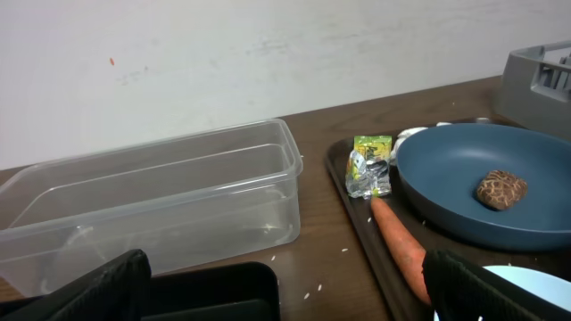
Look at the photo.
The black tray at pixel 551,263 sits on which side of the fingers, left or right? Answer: right
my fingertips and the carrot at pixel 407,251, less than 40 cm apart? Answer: Yep.
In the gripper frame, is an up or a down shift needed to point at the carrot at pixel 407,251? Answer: down
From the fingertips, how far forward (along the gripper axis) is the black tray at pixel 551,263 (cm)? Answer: 12.0
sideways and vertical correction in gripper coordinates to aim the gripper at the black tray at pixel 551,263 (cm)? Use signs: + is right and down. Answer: (23.6, 12.3)
